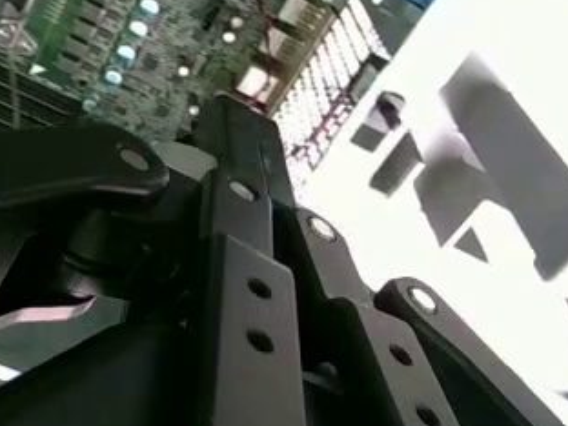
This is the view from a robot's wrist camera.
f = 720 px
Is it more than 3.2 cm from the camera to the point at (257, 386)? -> yes
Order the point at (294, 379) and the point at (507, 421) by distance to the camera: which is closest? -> the point at (294, 379)
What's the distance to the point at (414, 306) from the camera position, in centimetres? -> 12.3 cm
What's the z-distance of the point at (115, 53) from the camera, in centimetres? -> 34.9 cm
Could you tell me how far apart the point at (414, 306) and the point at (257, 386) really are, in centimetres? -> 5.1 cm
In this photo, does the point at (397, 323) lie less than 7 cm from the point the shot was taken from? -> no
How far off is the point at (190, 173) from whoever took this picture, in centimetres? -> 13.1 cm
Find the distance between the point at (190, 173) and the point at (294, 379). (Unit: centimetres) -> 5.6 cm
